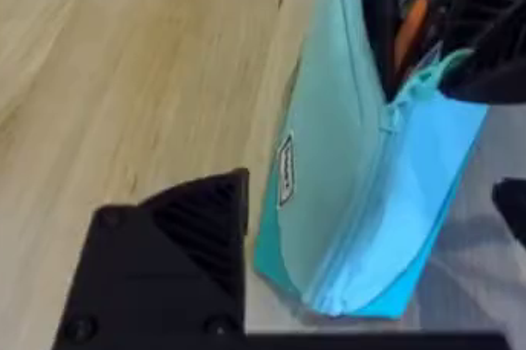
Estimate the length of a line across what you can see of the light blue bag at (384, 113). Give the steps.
Physical size ≈ 9.3 cm
Endpoints: (295, 88), (473, 138)
Apparent size = √((473 - 295)² + (138 - 88)²) = 185 px
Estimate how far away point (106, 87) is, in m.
0.34
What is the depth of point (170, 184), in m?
0.31
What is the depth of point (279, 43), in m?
0.37
